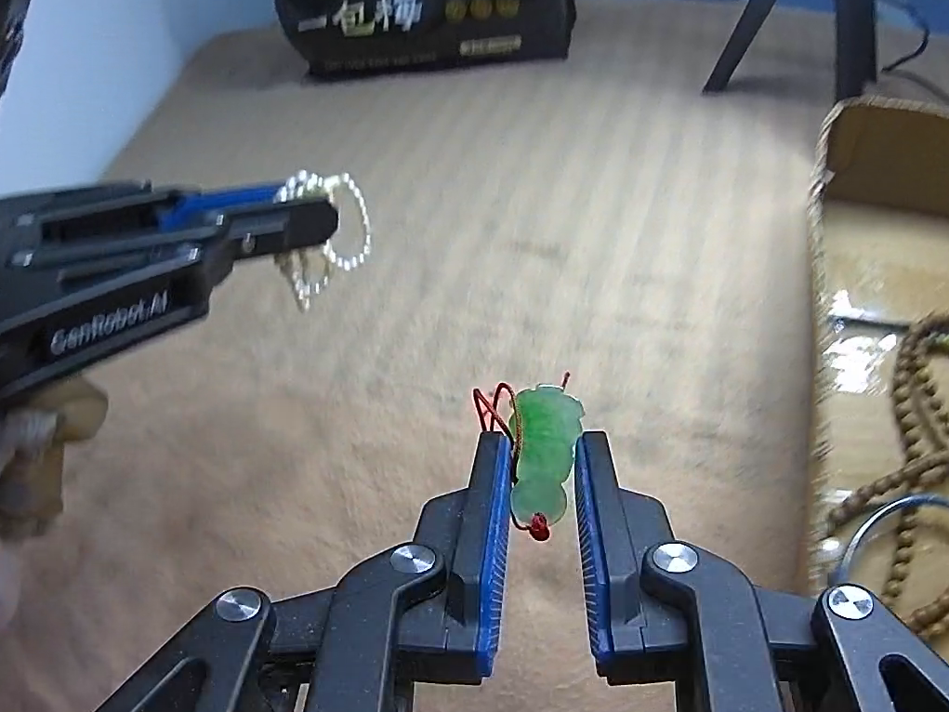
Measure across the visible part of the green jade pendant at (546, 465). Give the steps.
Physical size: about 3.0 cm
Endpoints: (545, 520), (549, 384)
Size in pixels = sqrt((549 - 545)^2 + (520 - 384)^2) = 136 px
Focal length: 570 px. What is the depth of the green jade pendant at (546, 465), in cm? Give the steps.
Depth = focal length * physical size / size in pixels = 570 * 3.0 / 136 = 12.6 cm
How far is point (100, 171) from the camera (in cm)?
46.8
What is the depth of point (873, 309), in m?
0.23
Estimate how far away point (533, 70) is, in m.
0.40
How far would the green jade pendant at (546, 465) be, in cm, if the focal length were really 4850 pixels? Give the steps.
Depth = focal length * physical size / size in pixels = 4850 * 3.0 / 136 = 107.0 cm
